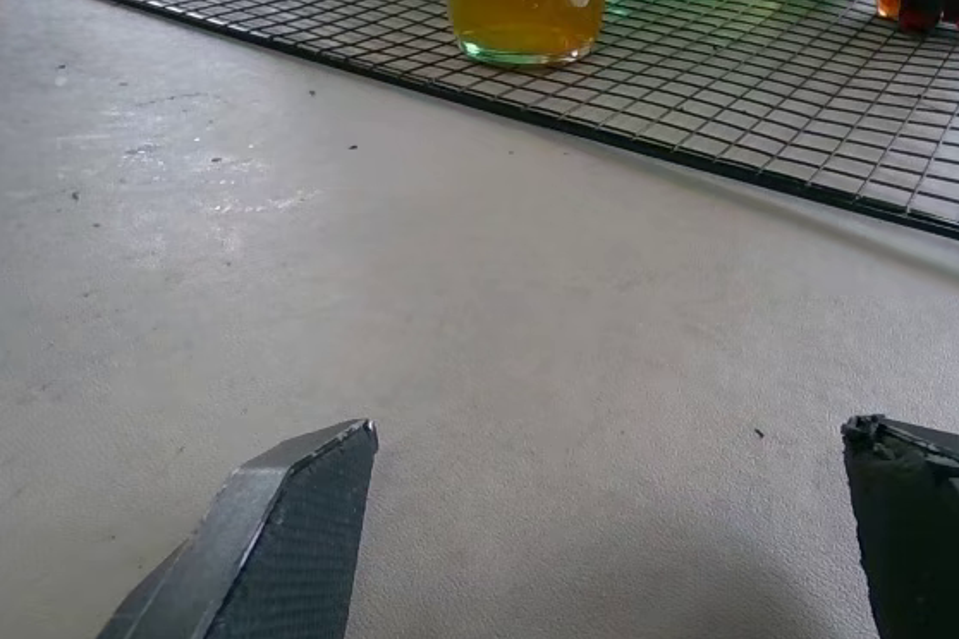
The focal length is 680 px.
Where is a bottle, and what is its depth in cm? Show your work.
Location: (518, 16)
Opposite edges: (451, 15), (602, 15)
Apparent size = 602 - 451 = 151 px
True size: about 5.7 cm
Distance from the camera = focal length * true size / apparent size = 680 * 5.7 / 151 = 25.7 cm
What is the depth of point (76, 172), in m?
0.20
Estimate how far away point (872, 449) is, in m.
0.09
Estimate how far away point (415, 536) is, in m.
0.11
